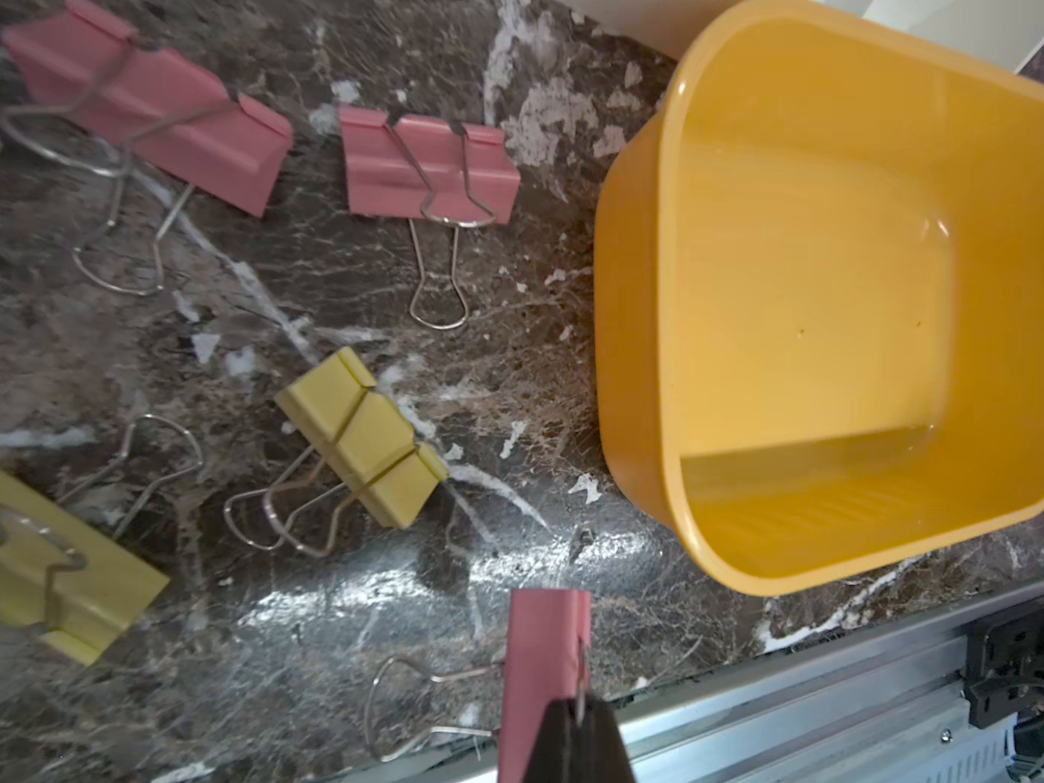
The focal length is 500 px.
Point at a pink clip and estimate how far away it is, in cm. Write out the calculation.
Location: (225, 153)
Endpoints: (120, 143), (173, 50)
Size in pixels = sqrt((173 - 120)**2 + (143 - 50)**2) = 107 px
True size ~ 2.8 cm
Depth = focal length * true size / size in pixels = 500 * 2.8 / 107 = 13.1 cm
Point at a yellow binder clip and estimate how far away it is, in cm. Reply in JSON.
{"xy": [67, 595], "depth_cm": 12.1}
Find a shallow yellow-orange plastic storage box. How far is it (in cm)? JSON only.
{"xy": [849, 239], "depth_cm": 24.2}
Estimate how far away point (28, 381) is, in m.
0.130
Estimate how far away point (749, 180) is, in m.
0.214
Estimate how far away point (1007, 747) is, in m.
0.368
